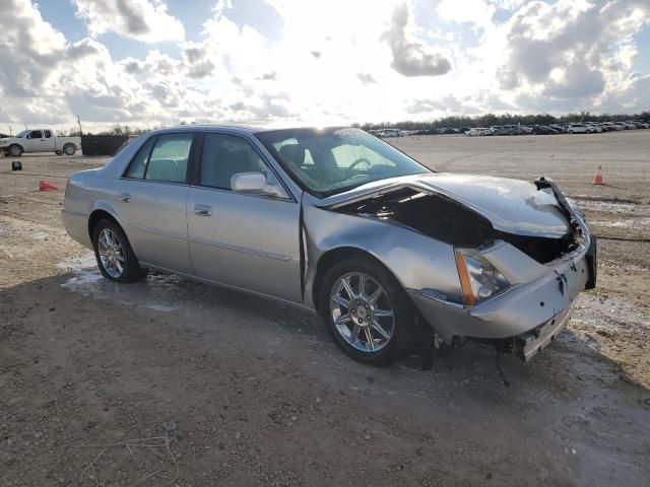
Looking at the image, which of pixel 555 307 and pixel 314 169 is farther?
pixel 314 169

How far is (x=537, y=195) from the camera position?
12.6 ft

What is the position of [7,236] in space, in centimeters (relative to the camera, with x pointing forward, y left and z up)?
(769, 478, 10)

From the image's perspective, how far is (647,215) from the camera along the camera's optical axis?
8.11 m

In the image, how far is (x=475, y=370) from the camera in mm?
3414

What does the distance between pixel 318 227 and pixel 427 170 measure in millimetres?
1476

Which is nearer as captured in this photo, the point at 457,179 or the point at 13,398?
the point at 13,398

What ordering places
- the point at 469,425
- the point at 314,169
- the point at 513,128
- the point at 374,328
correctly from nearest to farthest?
the point at 469,425 → the point at 374,328 → the point at 314,169 → the point at 513,128

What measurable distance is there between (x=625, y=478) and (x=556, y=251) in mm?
1410

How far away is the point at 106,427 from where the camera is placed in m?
2.86

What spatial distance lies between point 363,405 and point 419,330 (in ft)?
1.88

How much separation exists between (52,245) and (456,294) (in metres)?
6.28

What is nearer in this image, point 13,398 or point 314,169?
point 13,398

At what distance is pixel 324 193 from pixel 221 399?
1.58 meters

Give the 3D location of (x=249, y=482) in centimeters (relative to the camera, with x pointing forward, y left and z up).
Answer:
(243, 36, -114)

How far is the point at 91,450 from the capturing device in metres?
2.66

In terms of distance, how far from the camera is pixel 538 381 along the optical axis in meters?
3.26

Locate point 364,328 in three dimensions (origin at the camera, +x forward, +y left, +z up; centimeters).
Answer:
(345, -26, -57)

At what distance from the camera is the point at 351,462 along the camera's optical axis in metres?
2.55

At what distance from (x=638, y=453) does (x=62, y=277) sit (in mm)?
5518

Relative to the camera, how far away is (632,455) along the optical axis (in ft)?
8.41

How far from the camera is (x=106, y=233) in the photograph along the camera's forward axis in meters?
5.36

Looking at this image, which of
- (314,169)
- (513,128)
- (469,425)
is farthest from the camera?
(513,128)
